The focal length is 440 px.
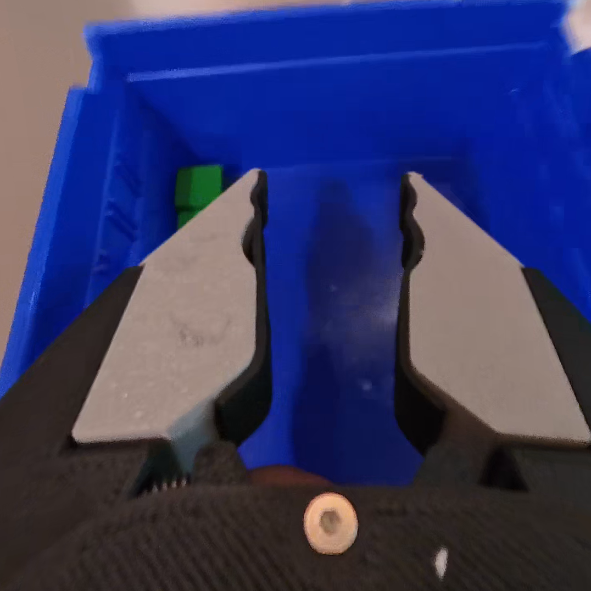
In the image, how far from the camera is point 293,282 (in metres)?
0.24

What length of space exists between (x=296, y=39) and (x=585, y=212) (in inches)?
5.80

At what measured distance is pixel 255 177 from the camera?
123 millimetres

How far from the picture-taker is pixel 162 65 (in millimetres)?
192

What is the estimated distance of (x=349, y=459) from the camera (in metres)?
0.21

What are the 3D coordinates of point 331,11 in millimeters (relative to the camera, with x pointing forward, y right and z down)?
(172, 16, -123)

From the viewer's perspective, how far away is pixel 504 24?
0.18 metres

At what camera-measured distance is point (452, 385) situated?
71 mm

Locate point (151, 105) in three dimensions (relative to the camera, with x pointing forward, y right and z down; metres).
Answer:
(0.212, -0.070, -0.095)

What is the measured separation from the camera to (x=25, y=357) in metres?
0.14

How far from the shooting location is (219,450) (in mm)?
66

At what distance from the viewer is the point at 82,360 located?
3.14 inches

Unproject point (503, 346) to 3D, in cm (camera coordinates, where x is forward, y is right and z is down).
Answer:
(7.5, 3.6, 0.8)
